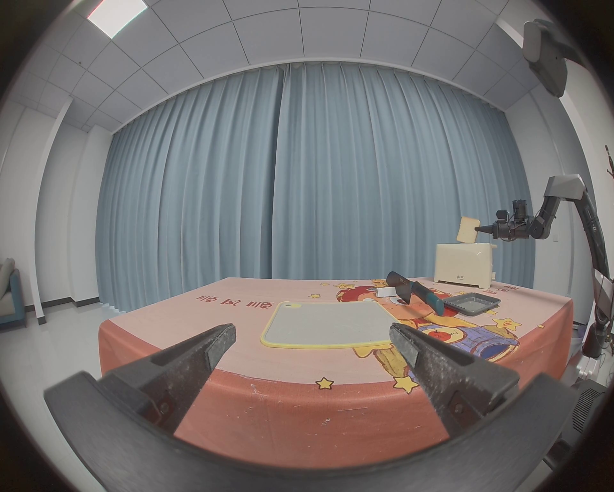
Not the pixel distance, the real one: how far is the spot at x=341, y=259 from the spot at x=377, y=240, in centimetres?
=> 28.4 cm
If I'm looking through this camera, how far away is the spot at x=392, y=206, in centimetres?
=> 109.8 cm
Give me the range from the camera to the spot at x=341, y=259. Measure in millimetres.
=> 1116 mm
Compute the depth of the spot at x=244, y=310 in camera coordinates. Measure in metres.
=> 0.353 m
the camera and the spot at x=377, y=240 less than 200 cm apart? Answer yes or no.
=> yes
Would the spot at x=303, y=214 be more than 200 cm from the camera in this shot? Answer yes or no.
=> no
